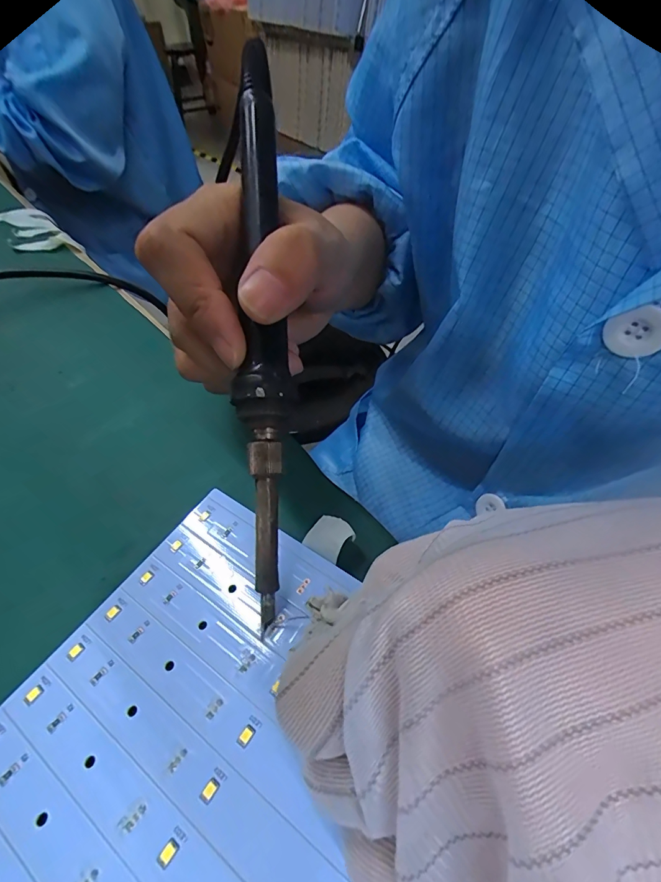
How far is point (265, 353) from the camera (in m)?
0.138
